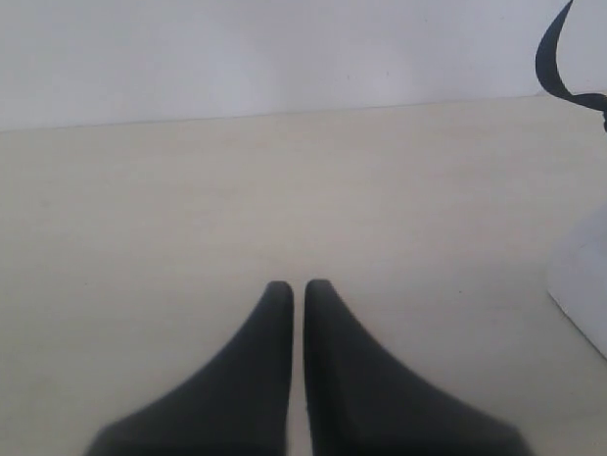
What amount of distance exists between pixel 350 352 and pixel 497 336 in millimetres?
240

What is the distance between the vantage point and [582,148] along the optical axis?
0.471 metres

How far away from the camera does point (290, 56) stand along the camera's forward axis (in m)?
0.533

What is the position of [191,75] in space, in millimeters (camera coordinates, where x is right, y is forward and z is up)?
(-126, 537, 172)

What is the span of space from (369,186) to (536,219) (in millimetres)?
136

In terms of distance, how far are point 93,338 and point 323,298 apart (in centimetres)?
24.2

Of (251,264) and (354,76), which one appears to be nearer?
(251,264)

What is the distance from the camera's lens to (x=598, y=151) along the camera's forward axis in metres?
0.464

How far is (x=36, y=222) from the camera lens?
0.408m

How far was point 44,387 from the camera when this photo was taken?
10.77 inches

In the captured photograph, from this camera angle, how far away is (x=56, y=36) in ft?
1.645

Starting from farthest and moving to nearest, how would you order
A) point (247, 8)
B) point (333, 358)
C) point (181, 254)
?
point (247, 8) → point (181, 254) → point (333, 358)

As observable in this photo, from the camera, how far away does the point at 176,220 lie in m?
0.400

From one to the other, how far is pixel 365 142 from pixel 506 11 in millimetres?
216

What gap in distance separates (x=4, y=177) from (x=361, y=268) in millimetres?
368

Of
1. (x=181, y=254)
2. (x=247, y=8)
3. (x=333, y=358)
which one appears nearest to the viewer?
(x=333, y=358)

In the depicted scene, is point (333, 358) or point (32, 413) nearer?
point (333, 358)

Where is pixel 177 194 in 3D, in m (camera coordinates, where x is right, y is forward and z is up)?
(-0.114, 0.434, 0.030)

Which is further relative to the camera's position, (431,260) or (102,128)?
(102,128)

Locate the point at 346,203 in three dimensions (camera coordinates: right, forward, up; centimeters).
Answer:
(3.6, 41.2, 2.1)

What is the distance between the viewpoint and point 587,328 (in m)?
0.305

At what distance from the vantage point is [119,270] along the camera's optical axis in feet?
1.151

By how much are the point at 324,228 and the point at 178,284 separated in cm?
12.0
